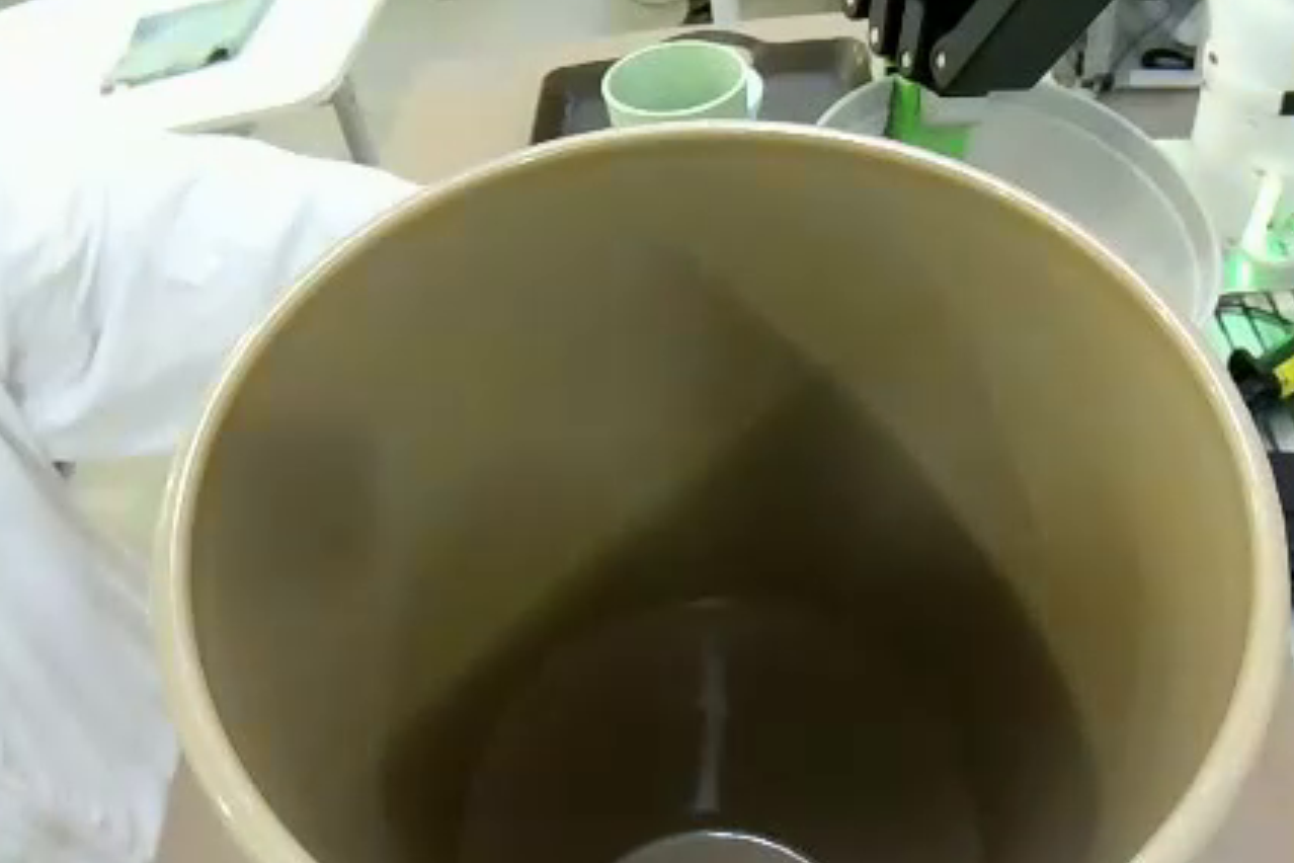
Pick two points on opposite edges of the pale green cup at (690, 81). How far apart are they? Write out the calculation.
Physical size ≈ 9.2 cm
Opposite edges: (602, 87), (757, 77)
Size in the image = √((757 − 602)² + (87 − 77)²) = 155 px
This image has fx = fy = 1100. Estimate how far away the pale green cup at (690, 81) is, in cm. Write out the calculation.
Distance = focal length × physical size ÷ size in the image = 1100 × 9.2 ÷ 155 = 65.3 cm
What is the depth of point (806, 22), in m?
1.008
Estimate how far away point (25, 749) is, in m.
0.441
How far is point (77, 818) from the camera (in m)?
0.460
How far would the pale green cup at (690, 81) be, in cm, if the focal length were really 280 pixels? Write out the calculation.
Distance = focal length × physical size ÷ size in the image = 280 × 9.2 ÷ 155 = 16.6 cm
